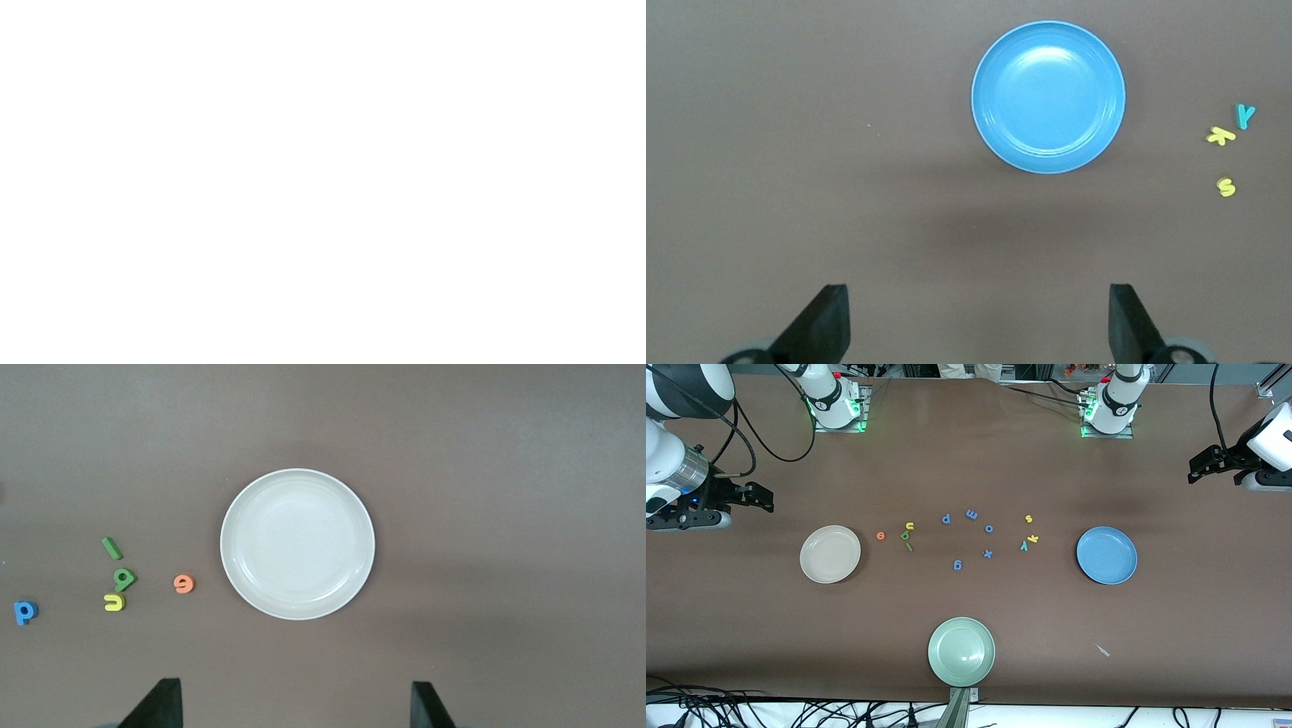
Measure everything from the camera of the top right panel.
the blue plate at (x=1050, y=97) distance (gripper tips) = 0.438 m
